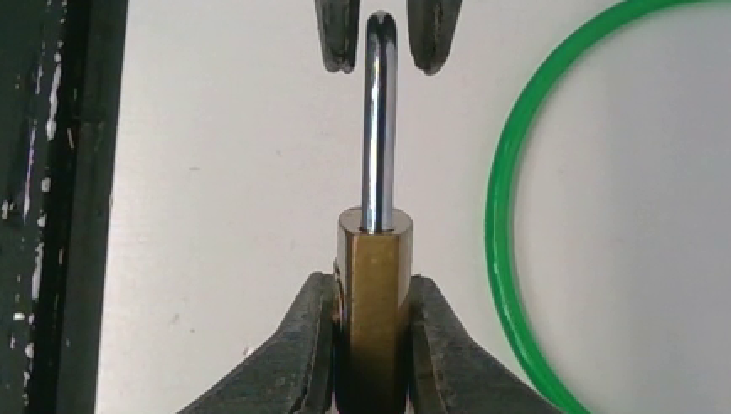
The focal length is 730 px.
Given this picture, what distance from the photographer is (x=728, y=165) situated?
38.6cm

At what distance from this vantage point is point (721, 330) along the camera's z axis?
1.192 ft

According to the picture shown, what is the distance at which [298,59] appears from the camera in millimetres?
387

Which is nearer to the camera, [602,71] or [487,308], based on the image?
[487,308]

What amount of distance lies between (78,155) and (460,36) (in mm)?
210

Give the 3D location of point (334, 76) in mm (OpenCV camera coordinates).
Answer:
(-16, -69, 385)

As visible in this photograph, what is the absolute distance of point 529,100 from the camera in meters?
0.38

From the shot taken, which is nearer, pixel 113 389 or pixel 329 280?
pixel 329 280

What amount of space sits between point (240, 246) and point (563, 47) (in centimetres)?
20.1

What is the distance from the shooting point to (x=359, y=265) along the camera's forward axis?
108 mm

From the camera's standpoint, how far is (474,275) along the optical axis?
14.32 inches

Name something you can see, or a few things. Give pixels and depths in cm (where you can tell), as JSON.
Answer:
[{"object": "green cable", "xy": [492, 226]}, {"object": "steel shackle", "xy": [379, 125], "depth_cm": 11.6}, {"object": "padlock", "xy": [374, 285], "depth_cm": 10.8}]

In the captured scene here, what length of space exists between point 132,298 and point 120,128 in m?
0.09

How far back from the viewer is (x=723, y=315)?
365mm

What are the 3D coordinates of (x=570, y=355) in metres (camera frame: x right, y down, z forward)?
(0.101, 0.074, 0.357)

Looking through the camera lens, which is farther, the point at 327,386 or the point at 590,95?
the point at 590,95

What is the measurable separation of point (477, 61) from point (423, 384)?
321mm

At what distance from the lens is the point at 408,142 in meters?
0.38
